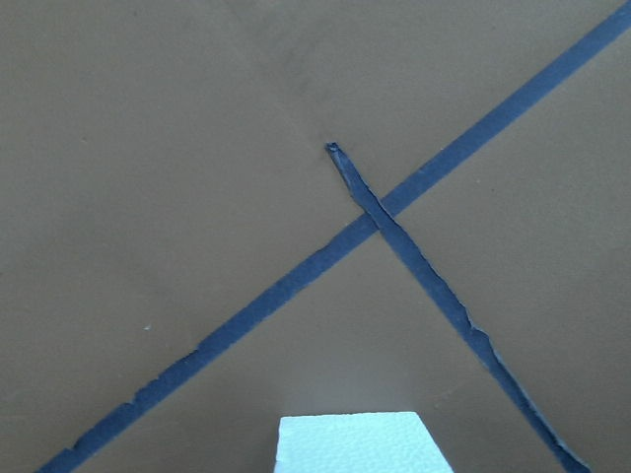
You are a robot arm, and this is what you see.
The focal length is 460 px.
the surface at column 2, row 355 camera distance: 195 millimeters
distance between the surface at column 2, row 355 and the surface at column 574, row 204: 258 millimeters
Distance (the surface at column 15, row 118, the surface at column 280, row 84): 114 millimeters
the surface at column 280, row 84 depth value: 200 millimeters
